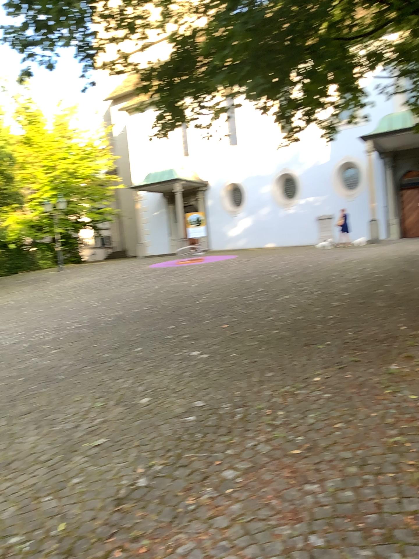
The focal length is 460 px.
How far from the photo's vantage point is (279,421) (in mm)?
3121

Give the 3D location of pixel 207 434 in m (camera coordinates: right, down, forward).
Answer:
(-0.01, 1.07, 3.07)

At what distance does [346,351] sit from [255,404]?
1.52 m

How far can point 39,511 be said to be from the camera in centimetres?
244

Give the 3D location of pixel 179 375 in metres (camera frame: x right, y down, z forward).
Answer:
(-0.29, 0.99, 4.48)

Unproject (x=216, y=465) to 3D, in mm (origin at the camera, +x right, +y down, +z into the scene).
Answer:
(43, 1096, 2652)

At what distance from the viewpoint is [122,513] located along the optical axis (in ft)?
7.56

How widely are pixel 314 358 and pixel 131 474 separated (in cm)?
239

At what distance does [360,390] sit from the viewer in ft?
11.4

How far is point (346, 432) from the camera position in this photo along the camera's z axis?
282 cm

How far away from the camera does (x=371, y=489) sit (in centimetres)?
221

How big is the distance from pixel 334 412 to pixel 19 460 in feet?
7.00

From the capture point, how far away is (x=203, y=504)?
2289mm

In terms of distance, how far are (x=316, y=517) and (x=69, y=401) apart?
2669mm

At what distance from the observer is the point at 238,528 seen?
2080 mm

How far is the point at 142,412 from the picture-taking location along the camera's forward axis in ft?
11.9
